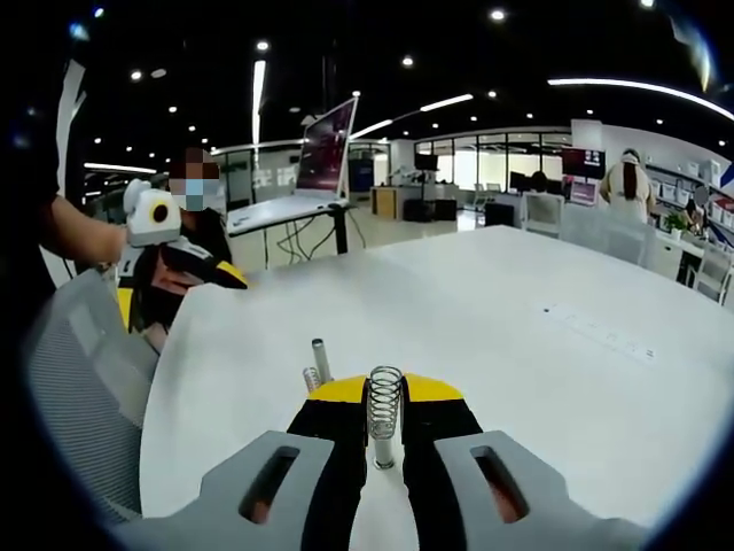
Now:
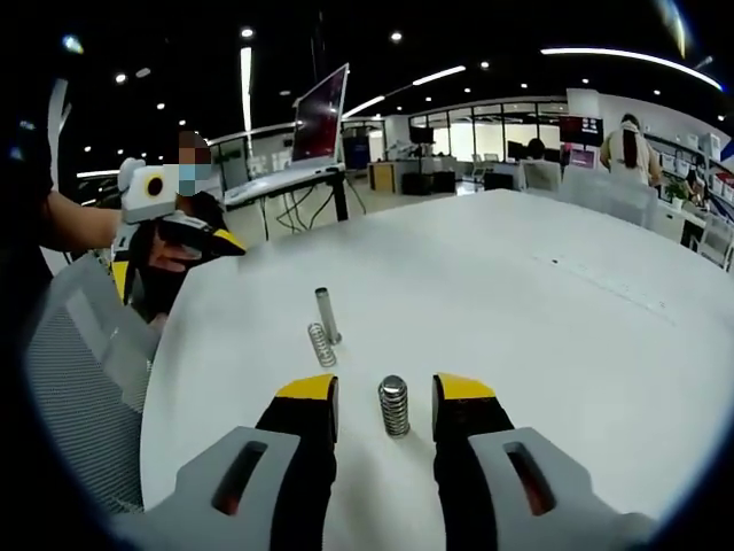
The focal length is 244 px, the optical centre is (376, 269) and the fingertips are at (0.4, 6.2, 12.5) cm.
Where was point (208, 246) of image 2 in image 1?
[210, 276]
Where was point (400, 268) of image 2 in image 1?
[394, 312]
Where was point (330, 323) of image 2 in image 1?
[325, 369]
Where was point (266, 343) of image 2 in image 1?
[264, 378]
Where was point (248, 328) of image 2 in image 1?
[247, 358]
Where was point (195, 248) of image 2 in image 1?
[198, 276]
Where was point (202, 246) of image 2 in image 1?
[205, 275]
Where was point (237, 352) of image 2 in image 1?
[237, 384]
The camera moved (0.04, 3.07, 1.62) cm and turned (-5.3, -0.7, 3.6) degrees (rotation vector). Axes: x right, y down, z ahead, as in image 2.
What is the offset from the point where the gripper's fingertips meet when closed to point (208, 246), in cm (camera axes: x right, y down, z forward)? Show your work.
Same point in image 1: (210, 276)
Lens distortion: too large to triangulate
Estimated depth: about 22.8 cm
Right of the camera: about -19.1 cm
Down from the camera: about -2.7 cm
Offset = (right, down, depth) - fingertips = (-19.1, -2.7, 22.8) - (0.4, 6.2, 12.5) = (-19.5, -8.9, 10.3) cm
Between the fingers? no
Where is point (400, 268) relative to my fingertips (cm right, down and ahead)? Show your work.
Same point in image 1: (394, 312)
Lens distortion: small
Without the rotation = (394, 312) rotated by (5.3, 0.7, -3.6) degrees = (399, 288)
Disparity in y = 288 - 268 = 20 px
Pixels from centre = 288 - 269 = 19 px
Depth = (focal length * move down - pixels from centre * move ahead) / disparity = (244 * 3.07 - 19 * 1.62) / 20 = (749.08 - 30.78) / 20 = 718.3 / 20 = 35.9 cm
Right of the camera: about 3.6 cm
Down from the camera: about -0.3 cm
Offset = (right, down, depth) - fingertips = (3.6, -0.3, 35.9) - (0.4, 6.2, 12.5) = (3.2, -6.5, 23.4) cm
Between the fingers? no
